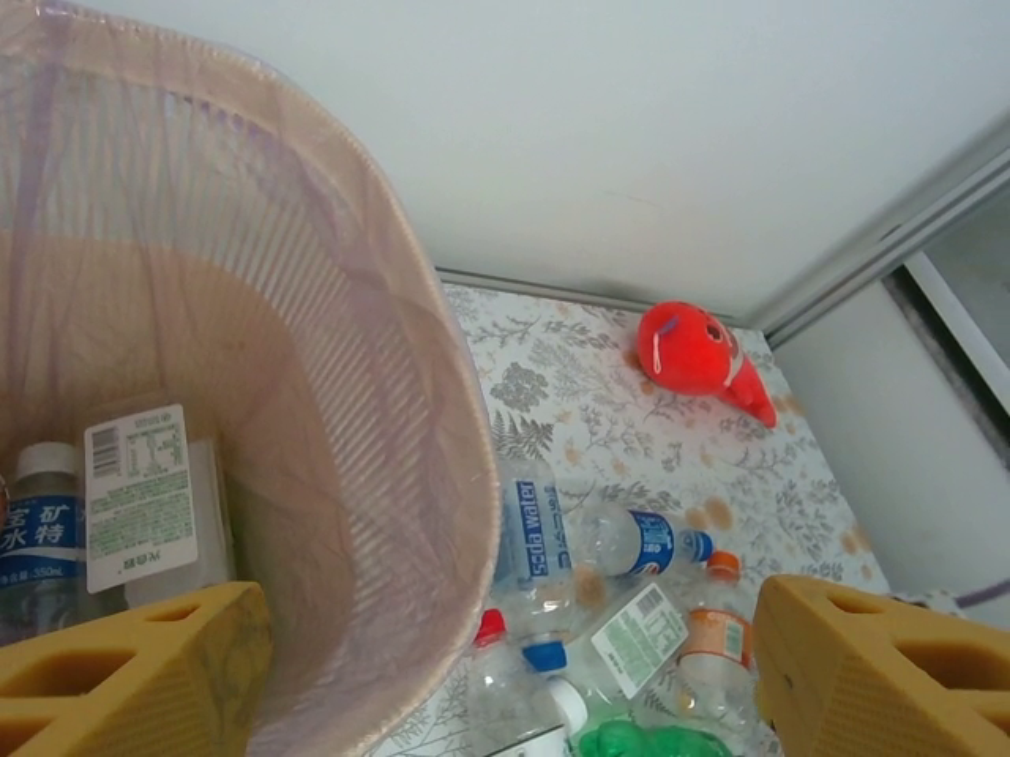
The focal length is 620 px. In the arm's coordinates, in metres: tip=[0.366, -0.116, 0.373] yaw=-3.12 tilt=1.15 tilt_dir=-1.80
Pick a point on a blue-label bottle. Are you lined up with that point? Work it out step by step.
Blue-label bottle: pixel (40, 536)
Where the gripper would land if it went straight down: (360, 694)
Gap right in the image ≈ -0.116 m
Gap up in the image ≈ 0.097 m
Image right, in the arm's axes = (cos(yaw), sin(yaw)) = (cos(-3.12), sin(-3.12)) = (-1.000, -0.022)
Image up, in the arm's axes = (-sin(yaw), cos(yaw)) = (0.022, -1.000)
Move = gap right × image right + gap up × image up = -0.116 × (-1.000, -0.022) + 0.097 × (0.022, -1.000) = (0.118, -0.094) m
Goal = tip + move = (0.366, -0.116) + (0.118, -0.094) = (0.484, -0.210) m
Length of the move = √(0.118² + (-0.094)²) = 0.151 m
Lined up (within 0.02 m)? 0.151 ≥ 0.02, so no
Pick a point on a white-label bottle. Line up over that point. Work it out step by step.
White-label bottle: pixel (142, 497)
Where the gripper would land if it went straight down: (360, 694)
Gap right in the image ≈ -0.075 m
Gap up in the image ≈ 0.115 m
Image right, in the arm's axes = (cos(yaw), sin(yaw)) = (cos(-3.12), sin(-3.12)) = (-1.000, -0.022)
Image up, in the arm's axes = (-sin(yaw), cos(yaw)) = (0.022, -1.000)
Move = gap right × image right + gap up × image up = -0.075 × (-1.000, -0.022) + 0.115 × (0.022, -1.000) = (0.078, -0.113) m
Goal = tip + move = (0.366, -0.116) + (0.078, -0.113) = (0.444, -0.229) m
Length of the move = √(0.078² + (-0.113)²) = 0.137 m
Lined up to begin with (within 0.02 m)? 0.137 ≥ 0.02, so no
